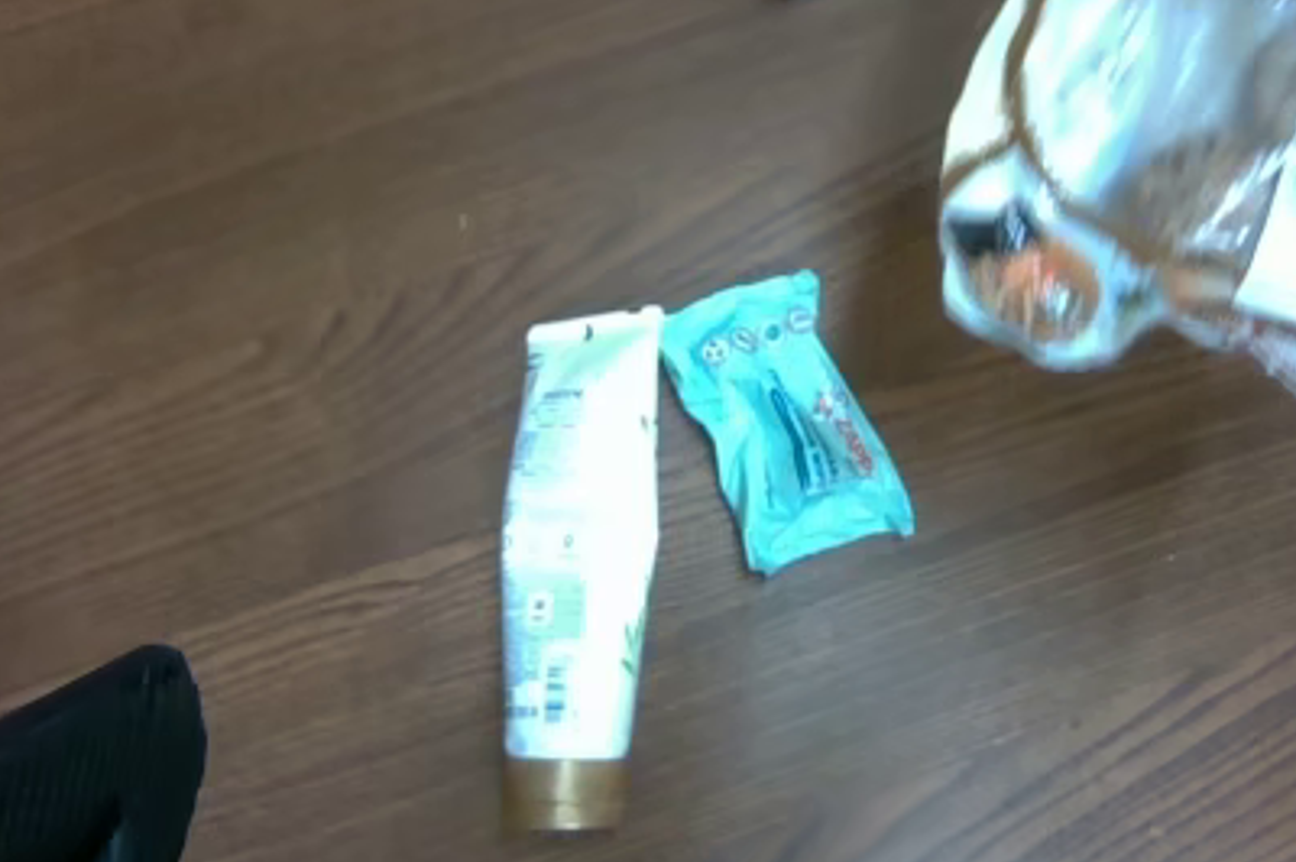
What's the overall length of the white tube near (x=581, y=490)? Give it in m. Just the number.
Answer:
0.214
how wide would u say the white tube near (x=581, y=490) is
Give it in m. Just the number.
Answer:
0.061
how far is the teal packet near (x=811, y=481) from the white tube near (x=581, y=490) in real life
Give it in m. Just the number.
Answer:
0.098
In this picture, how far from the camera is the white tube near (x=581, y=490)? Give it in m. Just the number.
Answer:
0.448
